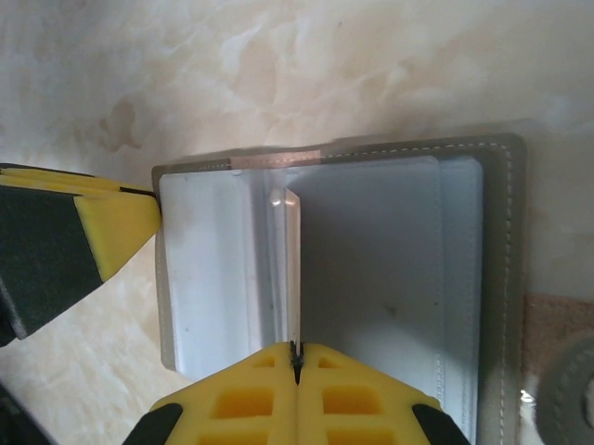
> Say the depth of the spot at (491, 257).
In this image, the depth of the spot at (491, 257) is roughly 96mm.
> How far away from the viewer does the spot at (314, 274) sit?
In camera coordinates, the spot at (314, 274) has a depth of 128mm.
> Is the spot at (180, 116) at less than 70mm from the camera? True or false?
false
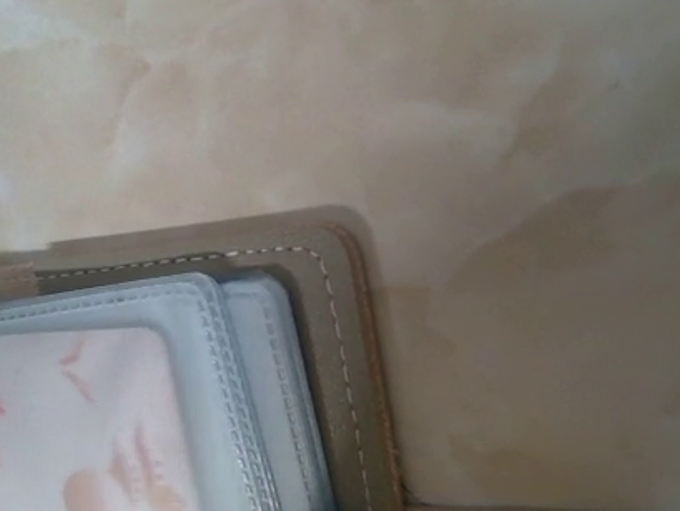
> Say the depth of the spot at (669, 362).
In this image, the depth of the spot at (669, 362) is roughly 69mm.
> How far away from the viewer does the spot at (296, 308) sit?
In camera coordinates, the spot at (296, 308) has a depth of 87mm.
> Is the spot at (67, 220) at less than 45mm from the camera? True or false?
false
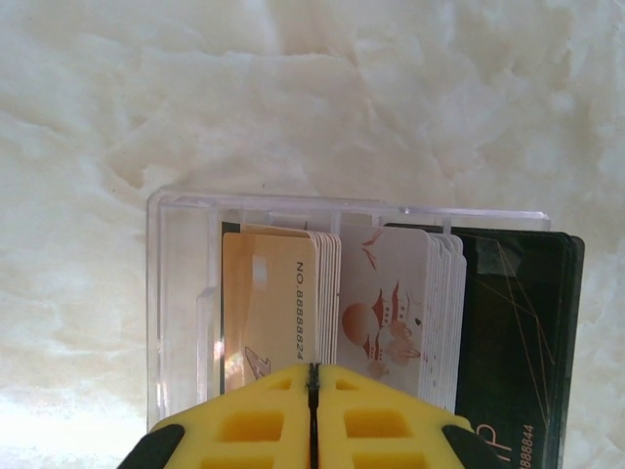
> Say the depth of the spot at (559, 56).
In this image, the depth of the spot at (559, 56) is roughly 195mm.
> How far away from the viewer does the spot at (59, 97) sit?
In camera coordinates, the spot at (59, 97) has a depth of 125mm.
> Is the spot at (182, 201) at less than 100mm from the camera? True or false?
false
